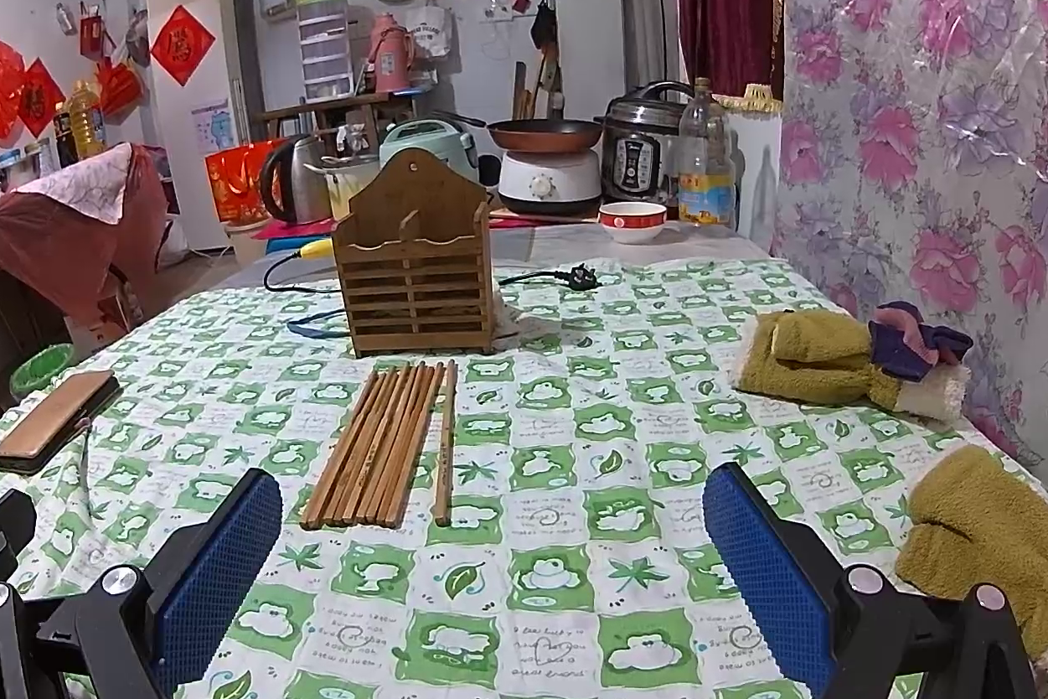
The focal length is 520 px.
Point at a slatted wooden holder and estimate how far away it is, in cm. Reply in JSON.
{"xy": [411, 240], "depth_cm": 47.9}
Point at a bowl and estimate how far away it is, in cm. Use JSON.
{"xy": [630, 220], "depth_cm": 84.1}
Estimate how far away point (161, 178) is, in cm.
250.5
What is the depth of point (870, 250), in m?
0.55
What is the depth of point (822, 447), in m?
0.31
